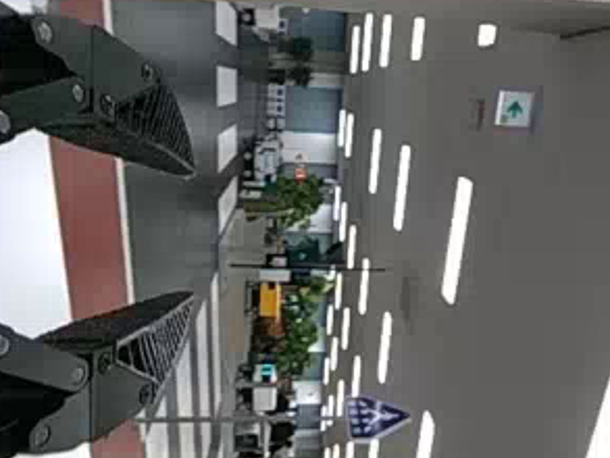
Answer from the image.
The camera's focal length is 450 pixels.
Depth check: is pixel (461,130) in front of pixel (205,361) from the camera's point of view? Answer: Yes
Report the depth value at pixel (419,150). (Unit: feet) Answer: Approx. 19.1 ft
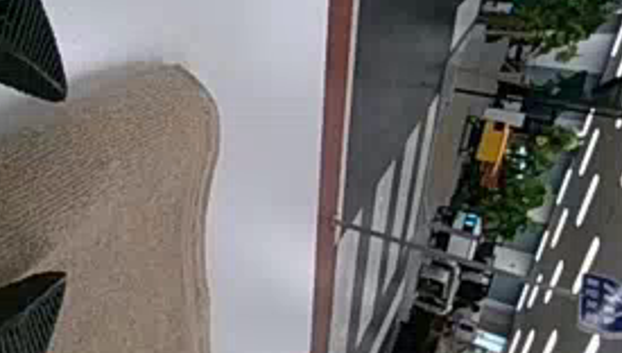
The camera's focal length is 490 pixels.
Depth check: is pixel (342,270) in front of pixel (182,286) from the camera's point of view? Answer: No
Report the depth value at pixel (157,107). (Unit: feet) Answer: Approx. 0.9 ft
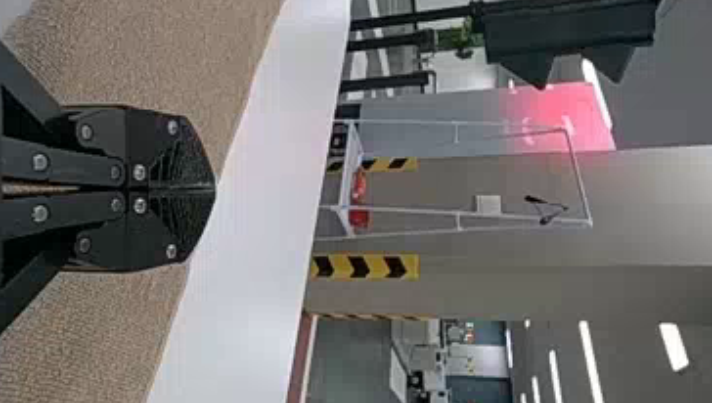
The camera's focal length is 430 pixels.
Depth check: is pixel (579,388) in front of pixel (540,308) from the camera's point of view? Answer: No
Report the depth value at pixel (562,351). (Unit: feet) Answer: Approx. 23.1 ft
